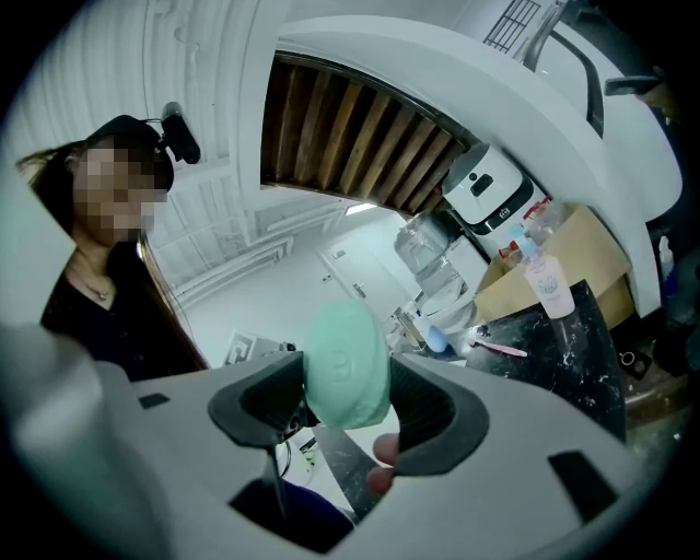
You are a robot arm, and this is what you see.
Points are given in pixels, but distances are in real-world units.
The straight-line distance between the spot at pixel (314, 159) and the spot at pixel (471, 325) is 2.10m.
Relative to the camera, the spot at pixel (314, 159) sits at a depth of 1.53m.
From where the picture was taken, the spot at pixel (370, 392) is about 0.09m away.
Ranking the spot at pixel (471, 325) and the spot at pixel (229, 252) by depth, the farther comes out as the spot at pixel (229, 252).
The spot at pixel (439, 184) appears at a camera distance of 1.92m.
